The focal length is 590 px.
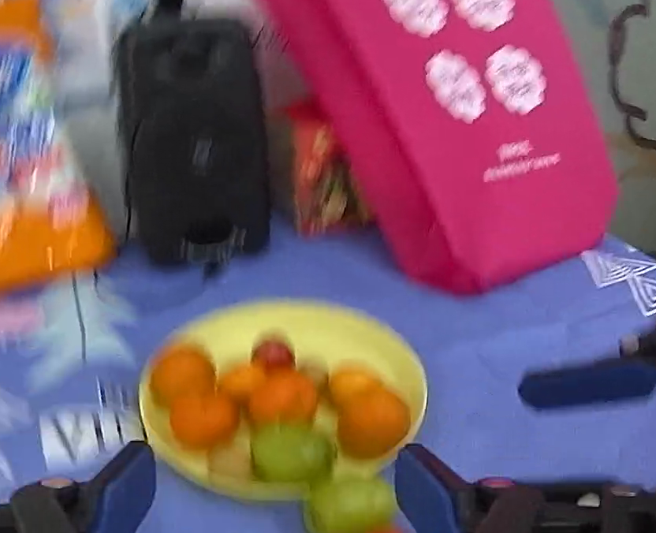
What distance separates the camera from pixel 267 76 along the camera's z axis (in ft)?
2.026

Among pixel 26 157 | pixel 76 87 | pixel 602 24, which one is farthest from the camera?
pixel 602 24

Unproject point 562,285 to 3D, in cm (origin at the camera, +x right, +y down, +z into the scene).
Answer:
(22.0, 1.5, 51.9)

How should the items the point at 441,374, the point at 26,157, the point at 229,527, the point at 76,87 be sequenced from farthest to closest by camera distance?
the point at 76,87 > the point at 26,157 > the point at 441,374 > the point at 229,527

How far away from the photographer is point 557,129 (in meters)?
0.586

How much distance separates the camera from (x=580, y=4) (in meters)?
0.757

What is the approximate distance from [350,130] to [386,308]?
6.41 inches

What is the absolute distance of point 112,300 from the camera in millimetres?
469

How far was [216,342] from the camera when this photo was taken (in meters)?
0.419

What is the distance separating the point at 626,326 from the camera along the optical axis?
0.458 metres

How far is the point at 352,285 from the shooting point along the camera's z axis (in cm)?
50.4

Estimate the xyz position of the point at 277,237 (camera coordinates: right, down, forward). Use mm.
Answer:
(-49, -29, 583)

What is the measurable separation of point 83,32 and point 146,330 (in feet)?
1.032

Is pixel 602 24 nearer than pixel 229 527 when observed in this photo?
No

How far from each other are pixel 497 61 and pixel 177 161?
340mm

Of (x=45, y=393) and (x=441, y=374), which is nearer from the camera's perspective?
(x=45, y=393)

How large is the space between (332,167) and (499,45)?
22.7cm

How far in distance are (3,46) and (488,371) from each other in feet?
1.596

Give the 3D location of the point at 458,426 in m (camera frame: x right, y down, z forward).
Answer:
(0.083, 0.099, 0.352)

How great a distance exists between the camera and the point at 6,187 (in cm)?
45.7

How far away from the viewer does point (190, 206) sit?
19.86 inches

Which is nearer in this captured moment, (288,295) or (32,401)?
(32,401)

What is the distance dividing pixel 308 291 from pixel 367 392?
181 millimetres
